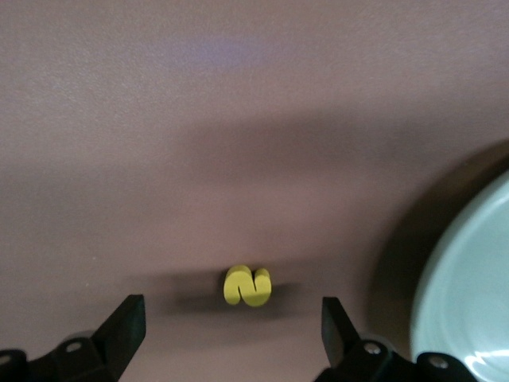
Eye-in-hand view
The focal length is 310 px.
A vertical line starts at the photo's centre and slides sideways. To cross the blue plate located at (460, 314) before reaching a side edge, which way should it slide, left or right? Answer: right
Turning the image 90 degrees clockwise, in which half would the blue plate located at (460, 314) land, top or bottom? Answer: bottom
